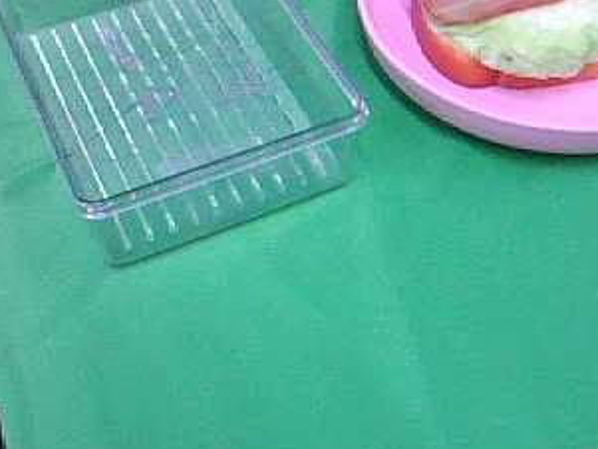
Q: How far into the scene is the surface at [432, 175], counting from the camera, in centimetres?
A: 47.3 centimetres
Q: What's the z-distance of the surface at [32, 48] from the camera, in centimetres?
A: 53.2 centimetres
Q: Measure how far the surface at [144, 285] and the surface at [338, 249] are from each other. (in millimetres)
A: 88 millimetres
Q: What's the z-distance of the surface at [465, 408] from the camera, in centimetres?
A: 39.6 centimetres
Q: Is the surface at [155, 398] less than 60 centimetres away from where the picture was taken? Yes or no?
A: yes
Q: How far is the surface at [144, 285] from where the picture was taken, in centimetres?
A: 43.6 centimetres
